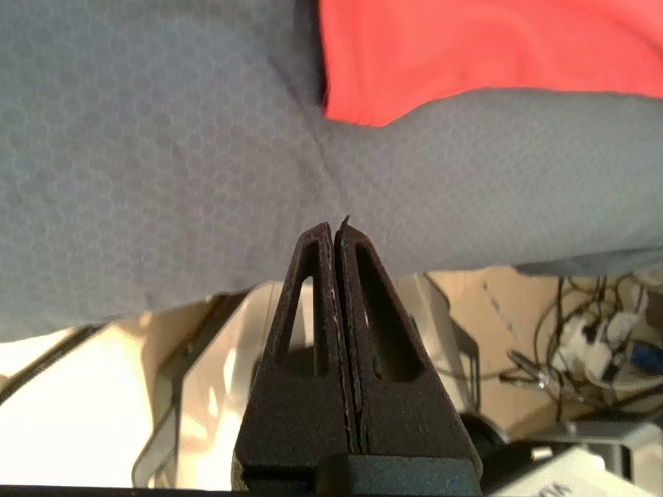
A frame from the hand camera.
The distance between the lens and point [85, 361] is 25.5 in.
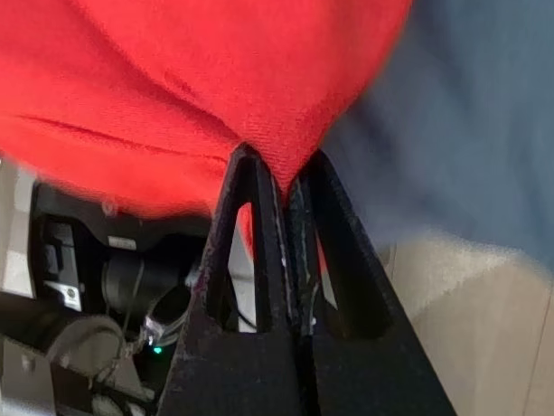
The distance between the lens and point [391, 185] is 8.9 in.
